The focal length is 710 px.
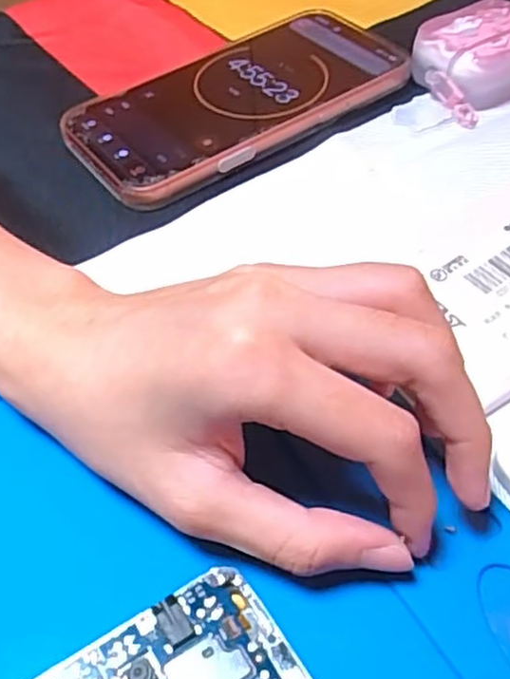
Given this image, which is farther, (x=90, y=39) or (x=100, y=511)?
(x=90, y=39)

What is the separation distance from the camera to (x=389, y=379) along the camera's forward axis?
180mm

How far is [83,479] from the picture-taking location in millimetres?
219

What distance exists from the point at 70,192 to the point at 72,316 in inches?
4.94

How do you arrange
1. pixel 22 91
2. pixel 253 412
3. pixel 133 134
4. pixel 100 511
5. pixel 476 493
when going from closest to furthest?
pixel 253 412, pixel 476 493, pixel 100 511, pixel 133 134, pixel 22 91

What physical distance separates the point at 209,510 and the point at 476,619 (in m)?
0.075

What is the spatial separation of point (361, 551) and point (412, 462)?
3.1 centimetres

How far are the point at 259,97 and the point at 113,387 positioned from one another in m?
0.203

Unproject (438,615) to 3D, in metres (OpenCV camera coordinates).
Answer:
(0.048, 0.072, 0.189)

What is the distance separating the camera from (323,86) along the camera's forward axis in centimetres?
33.7

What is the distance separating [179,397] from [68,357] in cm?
4.5

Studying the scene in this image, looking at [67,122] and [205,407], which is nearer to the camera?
[205,407]

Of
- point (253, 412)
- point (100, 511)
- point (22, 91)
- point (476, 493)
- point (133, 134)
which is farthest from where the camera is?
point (22, 91)

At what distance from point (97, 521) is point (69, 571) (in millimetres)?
16

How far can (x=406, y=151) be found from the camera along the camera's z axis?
1.075 ft

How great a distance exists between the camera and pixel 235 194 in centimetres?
31.1

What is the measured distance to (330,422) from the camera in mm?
166

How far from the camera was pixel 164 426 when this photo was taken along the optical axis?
18.2 centimetres

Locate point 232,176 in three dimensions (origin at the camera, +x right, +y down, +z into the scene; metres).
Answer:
(-0.010, -0.073, 0.315)

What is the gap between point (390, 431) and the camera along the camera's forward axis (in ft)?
0.551

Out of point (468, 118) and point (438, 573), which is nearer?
point (438, 573)

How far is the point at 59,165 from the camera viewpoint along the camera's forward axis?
33.2 centimetres

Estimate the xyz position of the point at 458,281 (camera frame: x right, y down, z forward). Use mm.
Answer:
(74, -21, 260)
